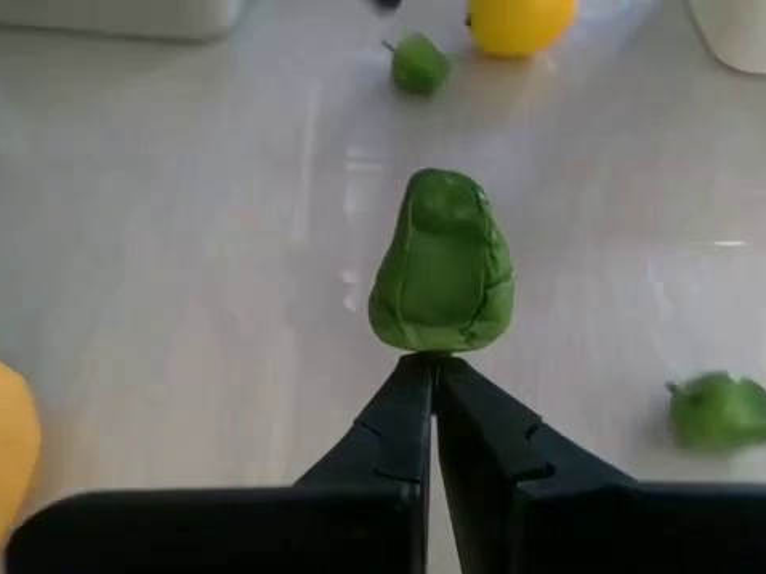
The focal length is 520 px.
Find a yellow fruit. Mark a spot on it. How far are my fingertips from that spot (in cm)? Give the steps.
Where the fingertips would meet: pixel (441, 377), depth ≈ 10.9 cm
Yellow fruit: pixel (526, 31), depth ≈ 30.8 cm
Ahead = object depth - fingertip depth = 30.8 - 10.9 = 19.9 cm
Right of the fingertips ≈ 7.0 cm
Down from the fingertips ≈ -17.2 cm
Total distance = √(ahead² + right² + down²) = √(19.9² + 7.0² + (-17.2)²) = 27.2 cm
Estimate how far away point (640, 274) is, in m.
0.25
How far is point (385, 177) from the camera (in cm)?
27.6
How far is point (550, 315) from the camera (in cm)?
23.5
